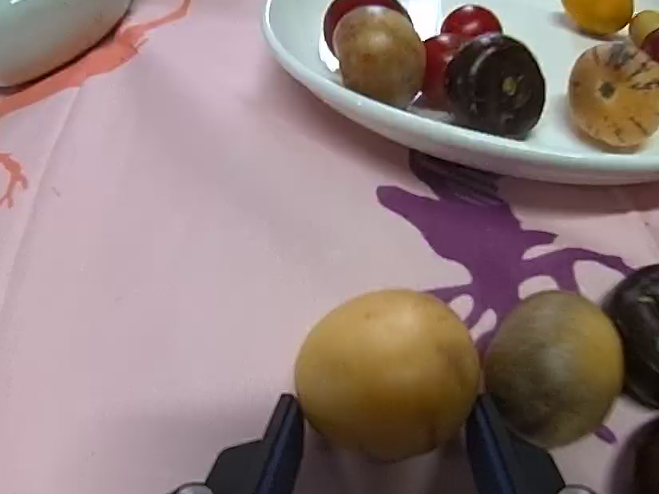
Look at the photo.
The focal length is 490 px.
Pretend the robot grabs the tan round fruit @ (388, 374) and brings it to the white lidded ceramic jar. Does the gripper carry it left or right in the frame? left
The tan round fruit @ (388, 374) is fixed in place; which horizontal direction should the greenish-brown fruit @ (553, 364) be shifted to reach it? left
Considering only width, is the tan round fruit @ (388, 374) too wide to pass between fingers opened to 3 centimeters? yes
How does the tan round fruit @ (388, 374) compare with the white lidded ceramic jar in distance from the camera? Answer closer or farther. closer
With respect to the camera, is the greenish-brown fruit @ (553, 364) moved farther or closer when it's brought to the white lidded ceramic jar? farther
